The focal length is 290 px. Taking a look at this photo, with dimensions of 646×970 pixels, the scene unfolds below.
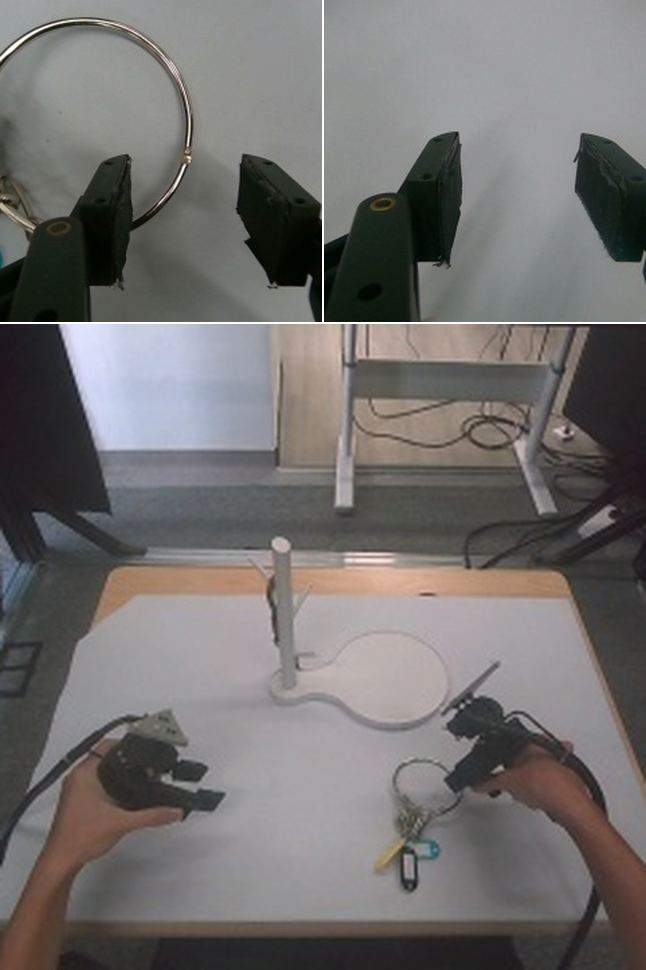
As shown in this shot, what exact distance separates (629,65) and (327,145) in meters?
0.20

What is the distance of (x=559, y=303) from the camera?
0.474ft

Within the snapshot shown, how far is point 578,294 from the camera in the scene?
14.7 cm

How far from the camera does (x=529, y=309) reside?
142mm

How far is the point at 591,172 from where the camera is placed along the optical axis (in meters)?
0.10

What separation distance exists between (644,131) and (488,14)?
0.424 feet

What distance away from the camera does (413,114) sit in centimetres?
16.7

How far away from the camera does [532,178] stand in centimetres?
16.3

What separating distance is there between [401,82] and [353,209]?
0.08 m

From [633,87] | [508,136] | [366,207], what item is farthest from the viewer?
[633,87]

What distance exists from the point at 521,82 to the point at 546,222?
0.09m

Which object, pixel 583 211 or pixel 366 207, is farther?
pixel 583 211

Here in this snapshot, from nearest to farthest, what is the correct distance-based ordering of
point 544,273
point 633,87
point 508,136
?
point 544,273 < point 508,136 < point 633,87

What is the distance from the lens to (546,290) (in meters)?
0.15

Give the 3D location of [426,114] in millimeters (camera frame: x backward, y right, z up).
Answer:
(-168, -33, 26)

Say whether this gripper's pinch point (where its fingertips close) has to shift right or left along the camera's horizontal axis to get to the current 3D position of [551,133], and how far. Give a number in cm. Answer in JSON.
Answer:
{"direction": "right", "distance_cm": 2.9}

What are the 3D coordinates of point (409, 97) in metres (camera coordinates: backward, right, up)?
(-0.170, -0.043, 0.037)

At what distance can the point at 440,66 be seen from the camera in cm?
17.9

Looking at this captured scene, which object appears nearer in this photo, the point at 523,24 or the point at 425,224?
the point at 425,224

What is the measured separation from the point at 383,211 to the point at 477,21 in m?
0.16

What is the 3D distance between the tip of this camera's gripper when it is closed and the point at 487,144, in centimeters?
6.0

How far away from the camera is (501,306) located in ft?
0.46

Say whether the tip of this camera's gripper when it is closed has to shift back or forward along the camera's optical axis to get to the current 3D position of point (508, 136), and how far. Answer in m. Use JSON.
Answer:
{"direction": "forward", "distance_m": 0.062}

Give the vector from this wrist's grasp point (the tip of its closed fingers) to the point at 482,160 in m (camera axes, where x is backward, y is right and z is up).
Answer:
(-0.056, -0.012, -0.004)

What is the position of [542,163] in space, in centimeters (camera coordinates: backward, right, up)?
(-16.7, 3.3, -0.1)

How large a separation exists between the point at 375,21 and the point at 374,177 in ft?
0.33
